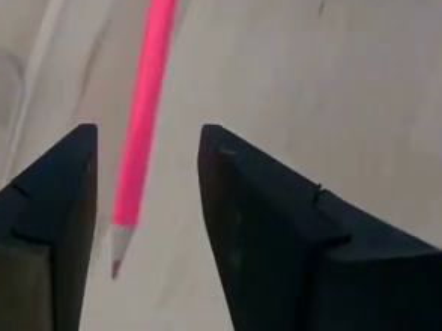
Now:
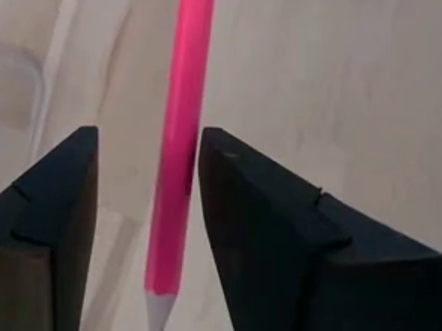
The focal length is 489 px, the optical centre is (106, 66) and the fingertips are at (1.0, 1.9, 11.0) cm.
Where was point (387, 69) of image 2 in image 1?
[333, 87]
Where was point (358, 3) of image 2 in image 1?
[311, 26]
